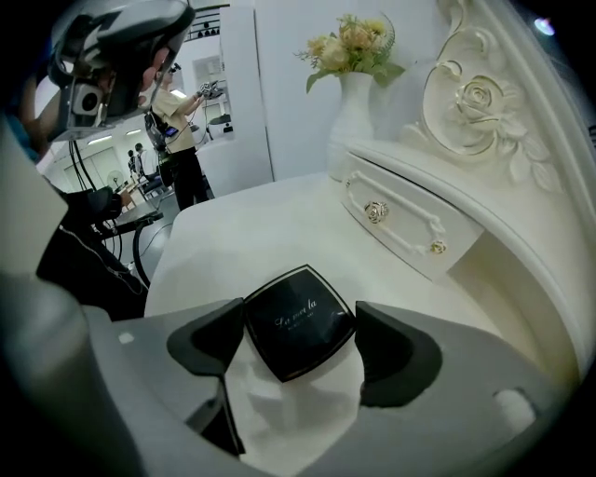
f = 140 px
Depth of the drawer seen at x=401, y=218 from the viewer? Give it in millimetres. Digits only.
115
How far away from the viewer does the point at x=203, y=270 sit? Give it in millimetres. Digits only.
142
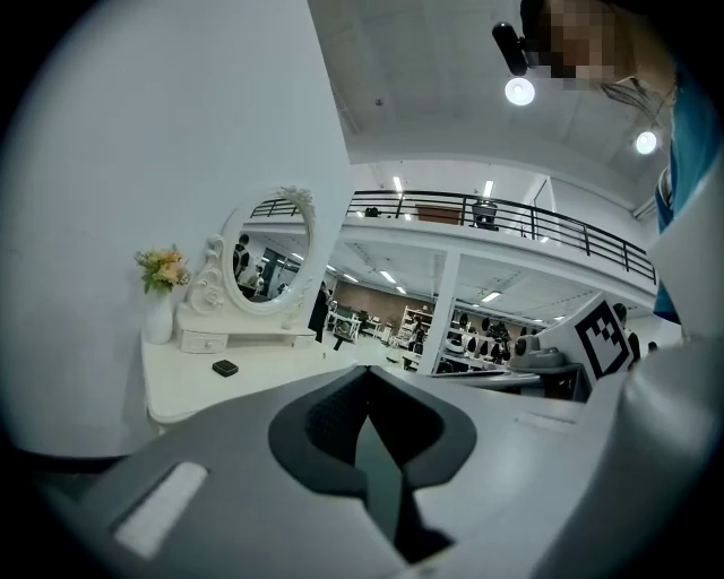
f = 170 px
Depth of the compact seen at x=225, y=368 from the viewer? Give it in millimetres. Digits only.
421
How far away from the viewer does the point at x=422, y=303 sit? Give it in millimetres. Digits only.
5836
